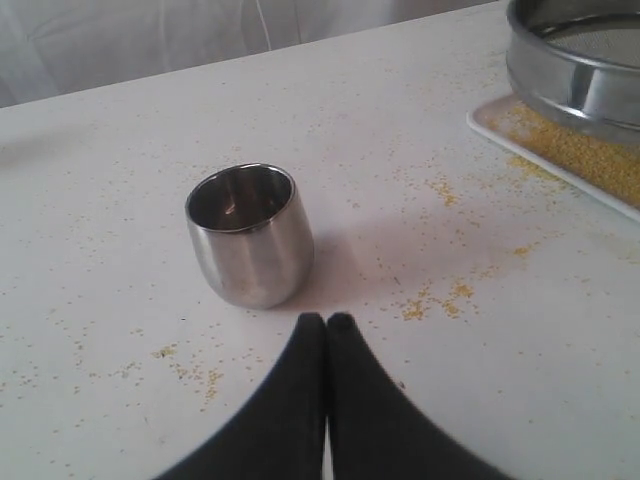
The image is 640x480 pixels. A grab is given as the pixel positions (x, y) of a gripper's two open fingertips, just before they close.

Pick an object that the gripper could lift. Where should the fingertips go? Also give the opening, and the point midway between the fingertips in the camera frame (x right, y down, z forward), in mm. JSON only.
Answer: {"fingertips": [[178, 255], [319, 213]], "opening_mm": 90, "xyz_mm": [-42, 10, 305]}

